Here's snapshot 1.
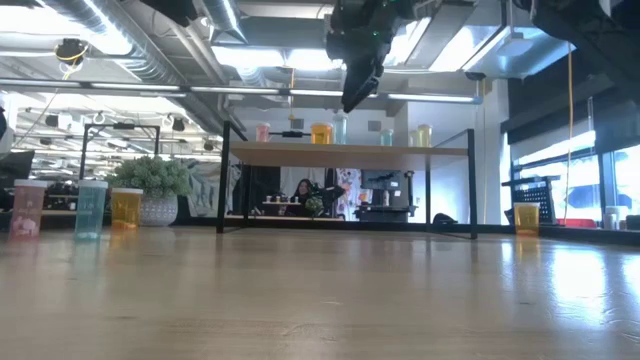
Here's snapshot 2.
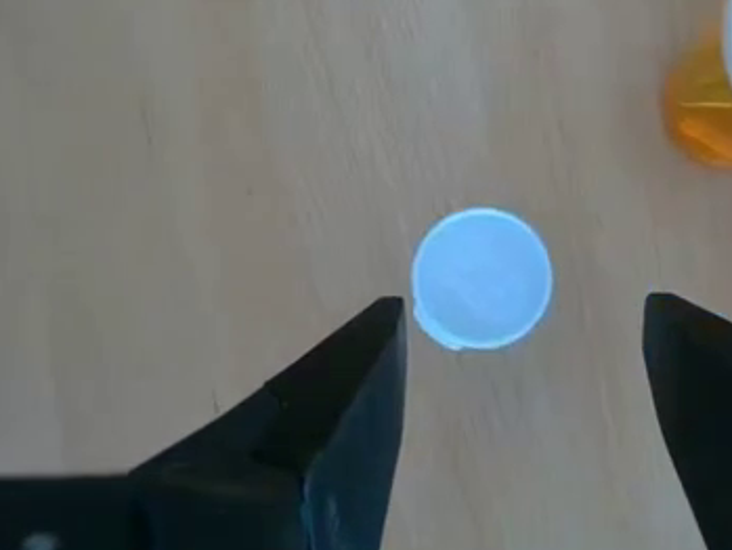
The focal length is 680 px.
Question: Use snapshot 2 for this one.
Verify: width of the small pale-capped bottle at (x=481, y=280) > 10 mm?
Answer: yes

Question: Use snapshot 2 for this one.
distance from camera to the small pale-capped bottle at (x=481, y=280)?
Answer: 121 mm

